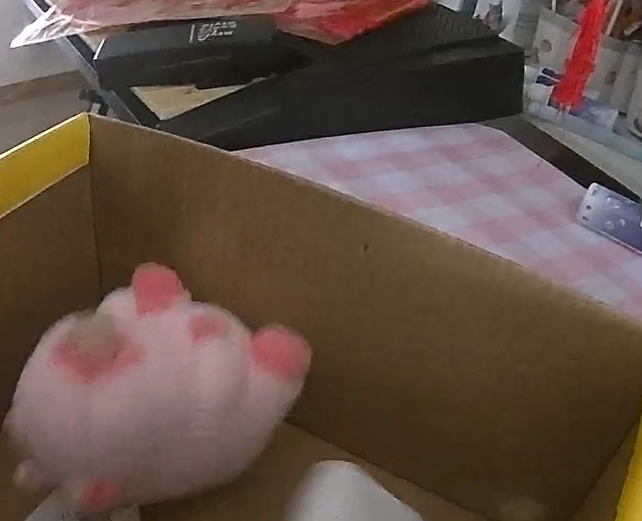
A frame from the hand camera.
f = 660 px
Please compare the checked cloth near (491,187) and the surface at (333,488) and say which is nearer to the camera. the surface at (333,488)
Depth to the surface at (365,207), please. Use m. 0.211 meters
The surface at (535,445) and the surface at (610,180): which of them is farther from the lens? the surface at (610,180)
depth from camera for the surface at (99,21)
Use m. 0.685 meters
